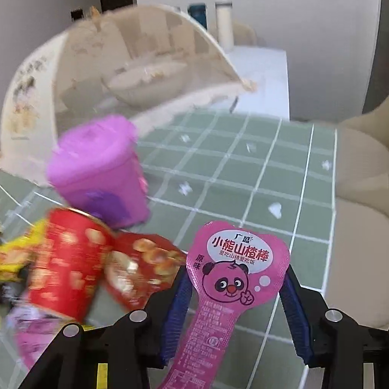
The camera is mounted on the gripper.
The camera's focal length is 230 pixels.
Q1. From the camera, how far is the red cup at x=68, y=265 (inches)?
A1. 6.1 in

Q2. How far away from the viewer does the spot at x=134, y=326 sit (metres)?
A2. 0.072 m

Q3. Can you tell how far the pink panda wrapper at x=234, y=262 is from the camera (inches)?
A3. 4.3 in

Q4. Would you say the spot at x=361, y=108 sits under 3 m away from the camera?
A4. yep

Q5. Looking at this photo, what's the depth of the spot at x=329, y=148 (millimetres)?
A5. 277 mm

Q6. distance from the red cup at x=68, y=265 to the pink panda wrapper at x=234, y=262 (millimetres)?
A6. 129 mm

